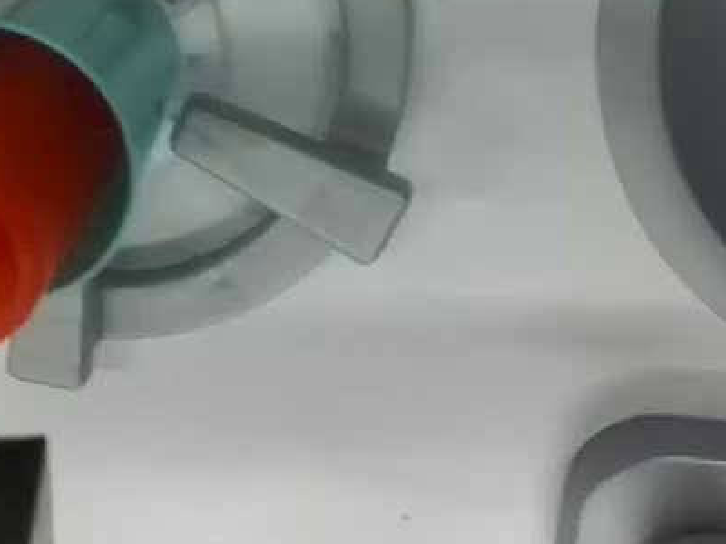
(1) the camera and the teal cup at (x=107, y=44) less than 20 centimetres apart? (yes/no)
Solution: no
(2) Depth reading at point (x=632, y=171) (cm)?
Solution: Its depth is about 28.6 centimetres.
(3) Looking at this photo, what's the depth of point (x=158, y=416) (cm)?
Solution: It's about 32.6 centimetres away.
(4) Guess how far point (x=405, y=133) is from the lens. Give it in cm.
Solution: Point (x=405, y=133) sits about 29.5 centimetres away.
